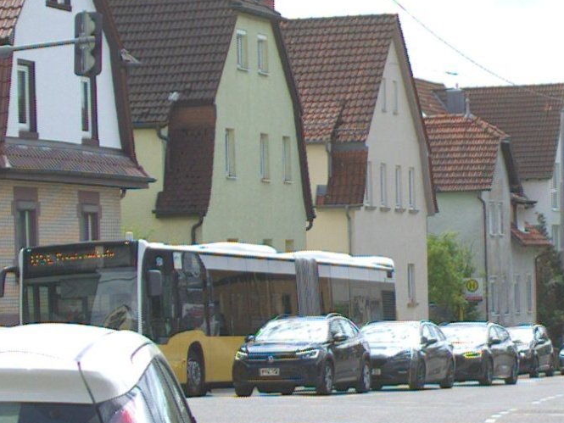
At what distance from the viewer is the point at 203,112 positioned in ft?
245

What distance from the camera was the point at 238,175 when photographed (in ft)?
244

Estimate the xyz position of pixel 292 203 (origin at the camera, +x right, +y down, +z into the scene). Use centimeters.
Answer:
(28, -21, 7872)

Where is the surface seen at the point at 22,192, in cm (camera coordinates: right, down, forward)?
(-543, -41, 6102)

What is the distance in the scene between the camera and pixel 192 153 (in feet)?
243

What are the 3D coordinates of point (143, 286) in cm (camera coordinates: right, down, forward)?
(-251, 135, 5290)

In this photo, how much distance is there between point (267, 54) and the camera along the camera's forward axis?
77.6m

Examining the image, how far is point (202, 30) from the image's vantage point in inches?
3009

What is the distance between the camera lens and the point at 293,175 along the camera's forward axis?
7902 cm

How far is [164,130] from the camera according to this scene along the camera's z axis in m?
74.1

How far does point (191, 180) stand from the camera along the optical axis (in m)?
74.0

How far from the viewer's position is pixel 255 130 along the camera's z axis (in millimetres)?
76231

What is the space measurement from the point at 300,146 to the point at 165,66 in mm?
5939

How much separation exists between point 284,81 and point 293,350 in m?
26.4
